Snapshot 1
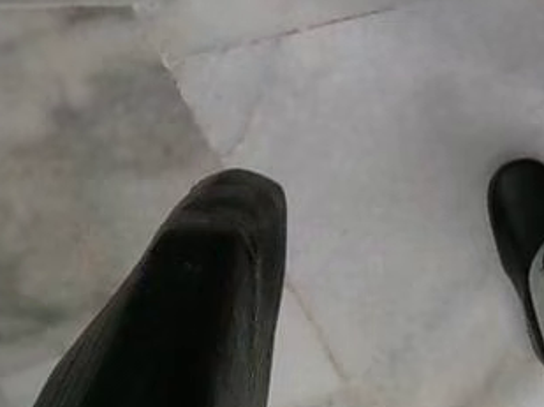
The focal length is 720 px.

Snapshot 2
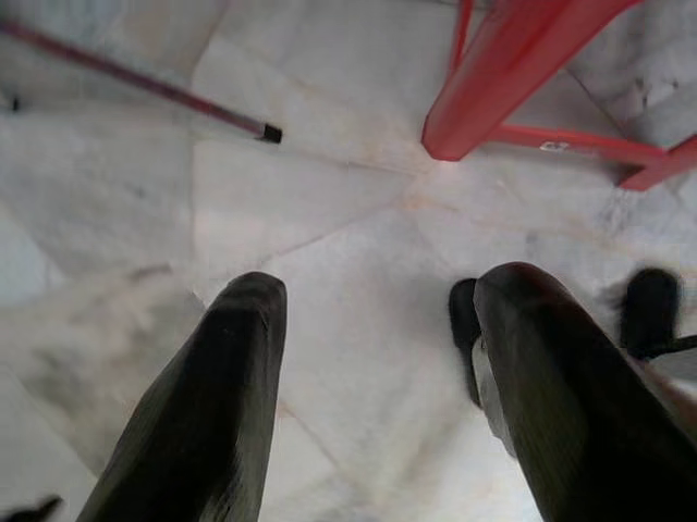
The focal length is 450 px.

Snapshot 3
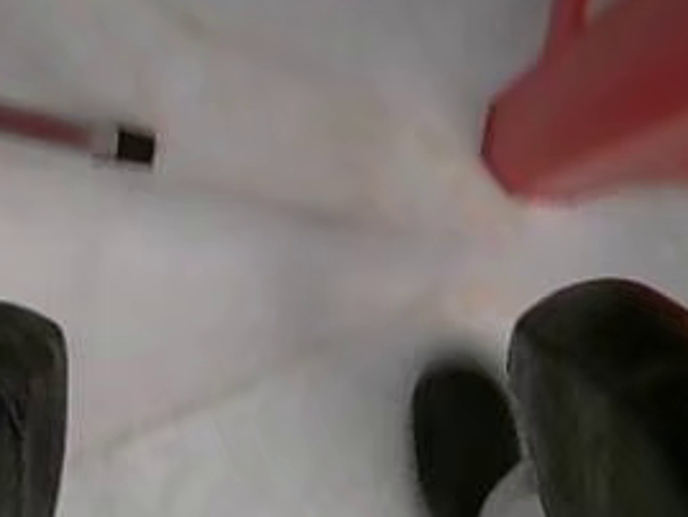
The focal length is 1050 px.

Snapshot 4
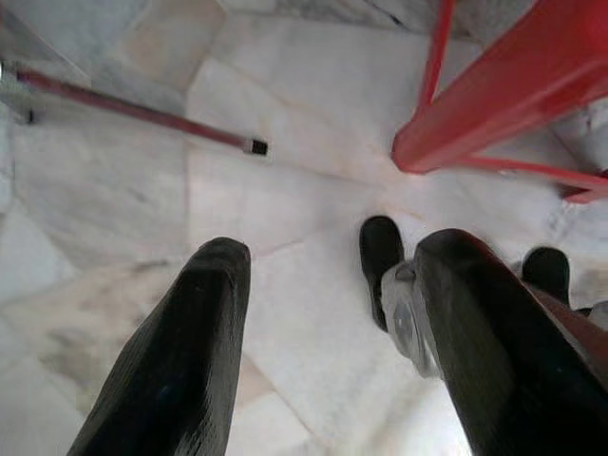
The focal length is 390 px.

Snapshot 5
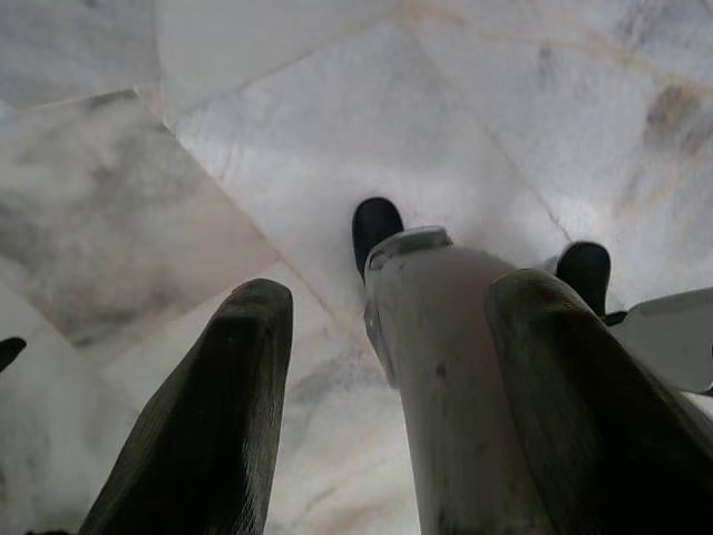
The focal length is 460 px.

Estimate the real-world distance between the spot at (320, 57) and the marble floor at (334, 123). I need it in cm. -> It comes to 8.5 cm.
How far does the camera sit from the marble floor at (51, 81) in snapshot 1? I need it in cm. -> The depth is 70.3 cm.
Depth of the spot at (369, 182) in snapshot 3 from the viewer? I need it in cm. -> Looks like 66.7 cm.
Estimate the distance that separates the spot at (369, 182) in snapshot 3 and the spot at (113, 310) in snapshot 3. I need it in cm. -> My estimate is 18.3 cm.
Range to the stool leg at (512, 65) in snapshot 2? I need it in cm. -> Depth: 38.0 cm.
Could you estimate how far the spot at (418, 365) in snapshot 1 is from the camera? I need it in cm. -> I'd estimate 65.9 cm.
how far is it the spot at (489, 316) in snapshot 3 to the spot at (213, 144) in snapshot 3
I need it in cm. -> roughly 20.6 cm
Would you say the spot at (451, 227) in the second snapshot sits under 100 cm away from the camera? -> Yes.
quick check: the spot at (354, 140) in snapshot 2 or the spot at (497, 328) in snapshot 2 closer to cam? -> Going with the spot at (497, 328) in snapshot 2.
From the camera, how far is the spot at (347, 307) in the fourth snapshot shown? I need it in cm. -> It's roughly 66.2 cm from the lens.
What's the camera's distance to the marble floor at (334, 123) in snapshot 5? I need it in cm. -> Looks like 59.7 cm.
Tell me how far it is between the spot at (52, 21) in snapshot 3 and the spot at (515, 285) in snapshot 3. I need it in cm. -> About 34.1 cm, straight-line.
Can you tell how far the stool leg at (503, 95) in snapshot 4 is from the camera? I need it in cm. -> 32.6 cm or so.
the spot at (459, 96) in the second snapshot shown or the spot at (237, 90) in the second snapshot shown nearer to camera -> That would be the spot at (459, 96) in the second snapshot shown.
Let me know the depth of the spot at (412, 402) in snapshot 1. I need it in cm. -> The depth is 66.6 cm.
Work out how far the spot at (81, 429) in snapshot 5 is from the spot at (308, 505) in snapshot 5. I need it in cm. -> My estimate is 34.7 cm.
